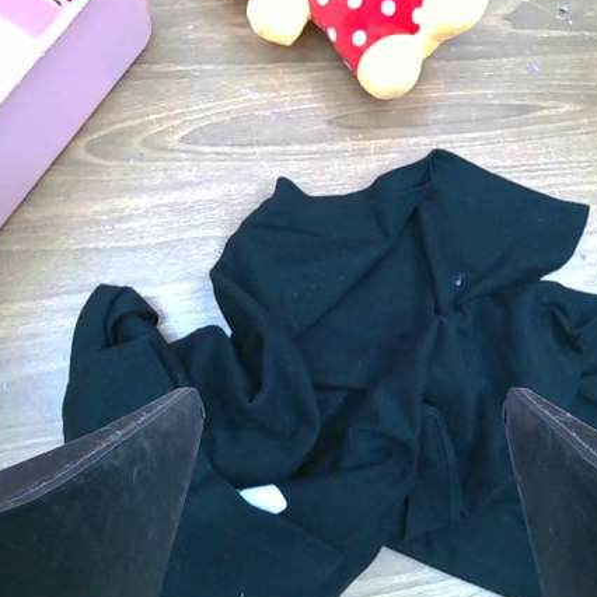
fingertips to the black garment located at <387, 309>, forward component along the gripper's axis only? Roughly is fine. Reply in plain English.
Something like 0.15 m.
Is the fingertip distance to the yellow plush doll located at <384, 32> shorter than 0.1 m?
nope
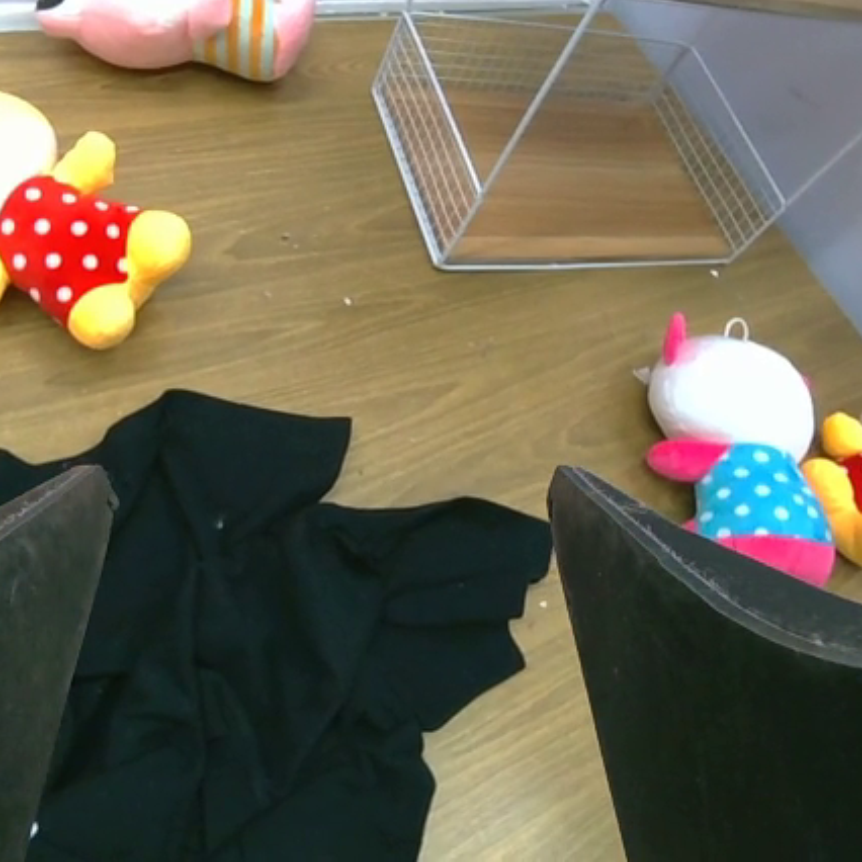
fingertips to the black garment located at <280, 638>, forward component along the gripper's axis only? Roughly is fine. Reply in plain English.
Something like 0.08 m.
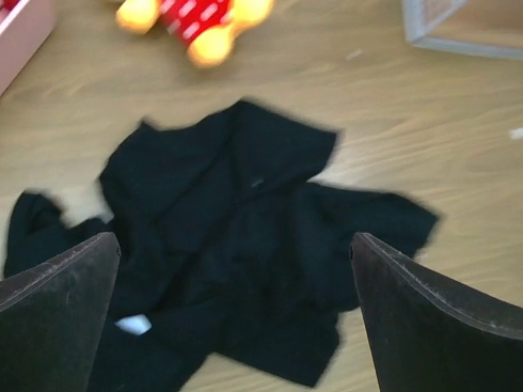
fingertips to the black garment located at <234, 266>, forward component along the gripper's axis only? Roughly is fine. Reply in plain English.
Something like 0.11 m.
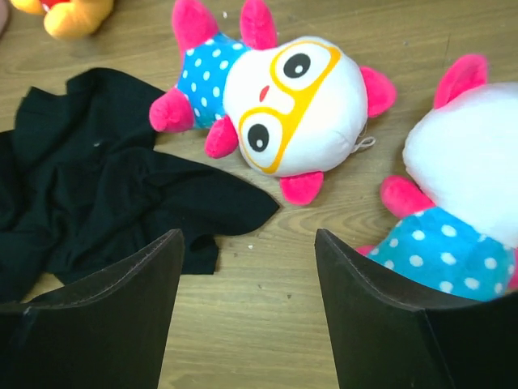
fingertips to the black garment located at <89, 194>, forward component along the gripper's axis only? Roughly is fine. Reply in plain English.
Something like 0.14 m.
